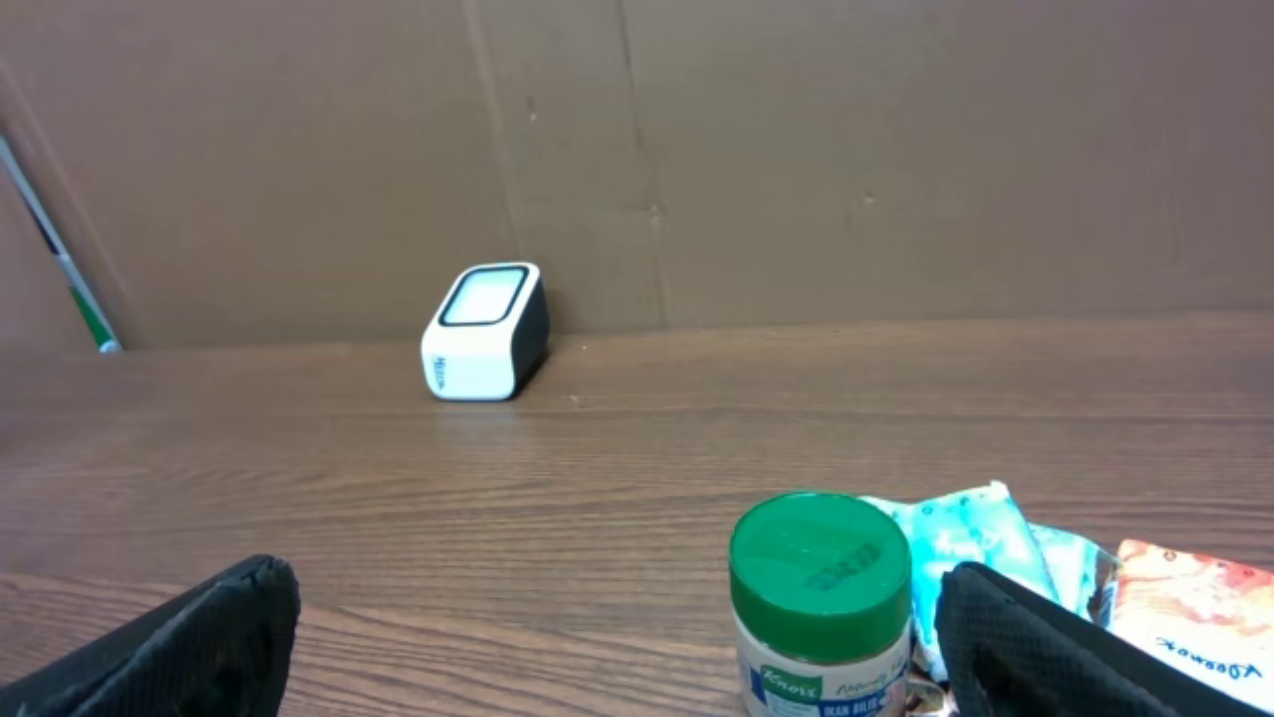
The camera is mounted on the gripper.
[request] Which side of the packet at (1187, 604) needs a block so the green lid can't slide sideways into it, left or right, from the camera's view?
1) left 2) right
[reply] 1)
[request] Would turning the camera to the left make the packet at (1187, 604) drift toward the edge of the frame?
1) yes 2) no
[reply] 1)
